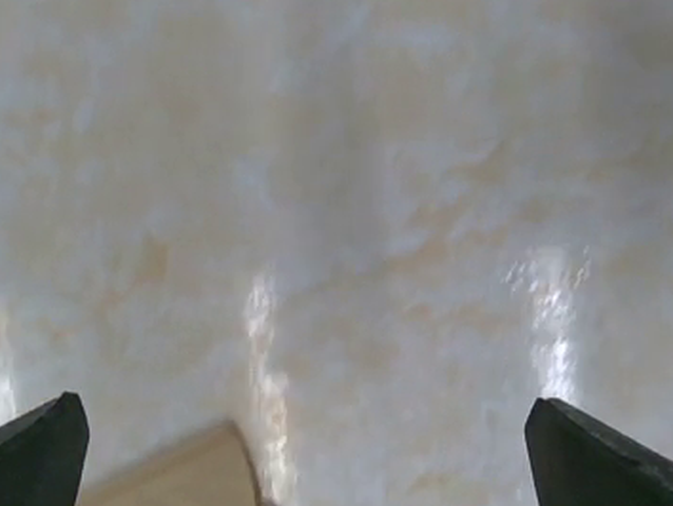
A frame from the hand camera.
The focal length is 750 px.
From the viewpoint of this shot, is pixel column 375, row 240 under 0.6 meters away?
Yep.
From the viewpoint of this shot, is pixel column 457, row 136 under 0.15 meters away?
Nope.
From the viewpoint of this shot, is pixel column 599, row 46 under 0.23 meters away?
Nope.
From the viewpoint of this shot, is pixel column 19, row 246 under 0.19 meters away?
Nope.
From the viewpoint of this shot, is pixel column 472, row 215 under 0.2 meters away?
Nope.
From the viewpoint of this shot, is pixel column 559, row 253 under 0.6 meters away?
Yep.
